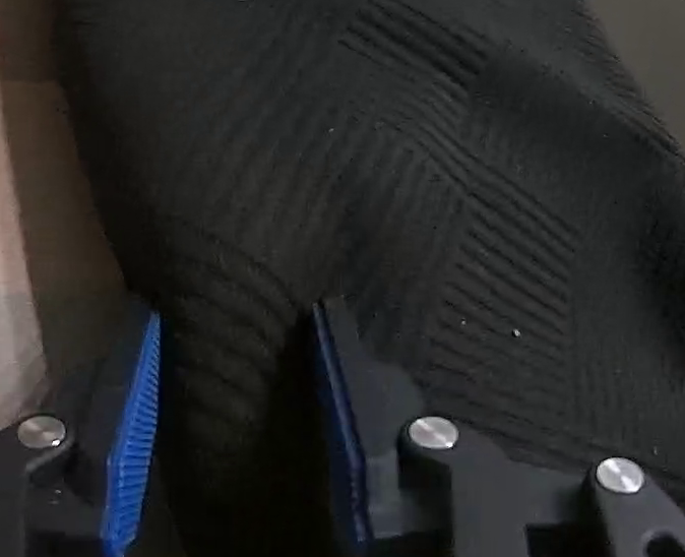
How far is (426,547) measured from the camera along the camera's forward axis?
0.07 metres

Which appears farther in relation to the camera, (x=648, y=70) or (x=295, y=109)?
(x=648, y=70)

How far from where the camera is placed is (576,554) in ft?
0.24

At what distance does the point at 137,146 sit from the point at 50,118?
0.183 feet

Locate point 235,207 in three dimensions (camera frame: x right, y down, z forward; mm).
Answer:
(-23, -15, 133)

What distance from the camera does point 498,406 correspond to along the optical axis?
16.8 cm

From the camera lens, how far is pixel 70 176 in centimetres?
16.4

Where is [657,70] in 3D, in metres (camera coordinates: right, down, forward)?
(0.326, -0.190, 0.556)

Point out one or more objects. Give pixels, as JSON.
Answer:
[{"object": "black knit garment", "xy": [356, 84]}]

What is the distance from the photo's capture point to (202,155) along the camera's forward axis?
136 millimetres

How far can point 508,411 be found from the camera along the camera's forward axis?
0.17 m

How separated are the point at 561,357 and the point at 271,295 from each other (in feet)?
0.34

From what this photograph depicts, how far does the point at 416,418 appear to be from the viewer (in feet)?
0.29

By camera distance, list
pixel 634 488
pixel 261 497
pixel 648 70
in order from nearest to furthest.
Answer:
pixel 634 488, pixel 261 497, pixel 648 70

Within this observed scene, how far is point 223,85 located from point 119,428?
0.316 feet

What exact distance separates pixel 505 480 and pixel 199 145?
3.88 inches

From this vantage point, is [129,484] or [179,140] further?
[179,140]

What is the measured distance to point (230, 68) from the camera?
0.15 m
